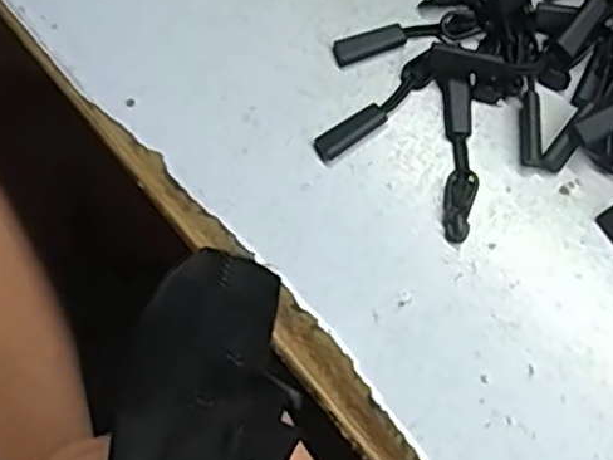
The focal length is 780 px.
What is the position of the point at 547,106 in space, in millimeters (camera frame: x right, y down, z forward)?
(80, -41, 250)

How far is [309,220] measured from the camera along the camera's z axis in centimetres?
24.8

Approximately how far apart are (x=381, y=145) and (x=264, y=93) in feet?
0.143

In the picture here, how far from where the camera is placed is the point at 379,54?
0.849 ft

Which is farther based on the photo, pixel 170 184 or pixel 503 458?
pixel 170 184

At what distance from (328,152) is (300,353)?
0.063 metres

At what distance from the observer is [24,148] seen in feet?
1.364

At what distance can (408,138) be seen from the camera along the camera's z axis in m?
0.251

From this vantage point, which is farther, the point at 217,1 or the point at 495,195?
the point at 217,1

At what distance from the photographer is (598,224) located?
0.790 ft

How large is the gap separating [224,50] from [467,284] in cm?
11.3

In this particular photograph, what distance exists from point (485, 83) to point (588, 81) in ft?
0.113

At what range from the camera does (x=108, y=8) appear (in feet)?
0.893

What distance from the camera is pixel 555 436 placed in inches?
8.89

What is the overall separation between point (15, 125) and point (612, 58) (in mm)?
303

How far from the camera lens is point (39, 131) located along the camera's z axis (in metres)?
0.417

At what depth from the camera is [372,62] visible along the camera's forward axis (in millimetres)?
259

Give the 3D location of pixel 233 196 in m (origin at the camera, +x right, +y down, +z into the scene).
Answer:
(-0.023, -0.011, 0.251)

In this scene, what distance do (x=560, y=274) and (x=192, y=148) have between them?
12.3 cm

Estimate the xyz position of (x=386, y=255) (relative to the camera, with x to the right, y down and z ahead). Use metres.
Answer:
(0.025, 0.008, 0.242)
